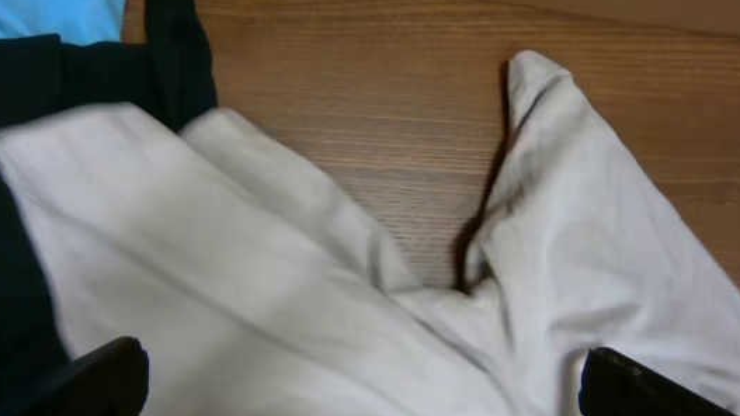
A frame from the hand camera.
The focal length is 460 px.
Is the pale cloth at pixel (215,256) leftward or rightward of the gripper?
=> Left
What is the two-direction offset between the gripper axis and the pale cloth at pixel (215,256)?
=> Left by 104 mm; down by 97 mm
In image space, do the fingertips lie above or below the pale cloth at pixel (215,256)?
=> Below
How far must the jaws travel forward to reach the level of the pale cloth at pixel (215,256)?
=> Roughly 192 mm
